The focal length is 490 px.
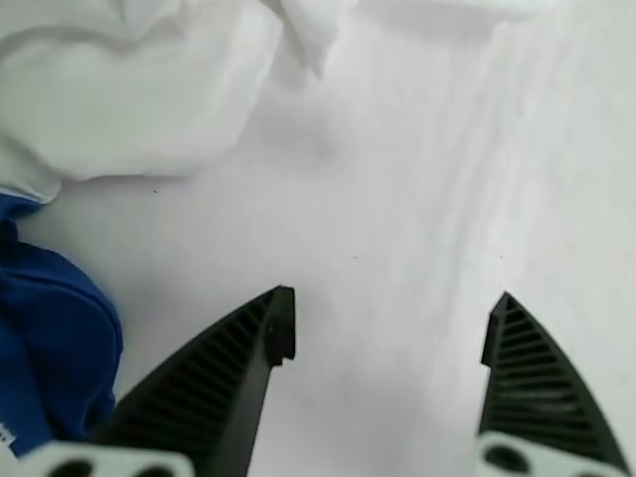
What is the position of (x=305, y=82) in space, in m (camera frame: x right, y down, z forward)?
(-0.004, -0.053, 0.167)

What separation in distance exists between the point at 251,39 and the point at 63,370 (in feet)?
0.491

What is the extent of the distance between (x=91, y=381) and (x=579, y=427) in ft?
0.595

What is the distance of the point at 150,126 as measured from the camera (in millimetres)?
153

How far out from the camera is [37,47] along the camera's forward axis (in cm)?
14.9

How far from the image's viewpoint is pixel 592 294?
179 millimetres

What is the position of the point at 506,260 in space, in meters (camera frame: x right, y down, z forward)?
(0.068, 0.008, 0.178)

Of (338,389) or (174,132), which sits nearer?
(174,132)

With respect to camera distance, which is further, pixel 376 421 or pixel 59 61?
pixel 376 421

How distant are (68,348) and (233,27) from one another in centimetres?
14.1

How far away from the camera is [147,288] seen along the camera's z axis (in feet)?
0.642

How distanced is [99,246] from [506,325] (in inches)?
5.98

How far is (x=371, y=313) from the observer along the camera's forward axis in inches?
7.46

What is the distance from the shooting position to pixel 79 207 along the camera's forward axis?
18.8 centimetres

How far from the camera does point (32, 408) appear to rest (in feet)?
0.639

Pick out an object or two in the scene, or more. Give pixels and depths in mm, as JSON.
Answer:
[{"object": "blue shirt", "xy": [34, 331], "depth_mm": 199}]

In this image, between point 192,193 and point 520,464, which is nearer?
point 520,464

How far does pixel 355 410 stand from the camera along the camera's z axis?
203 millimetres
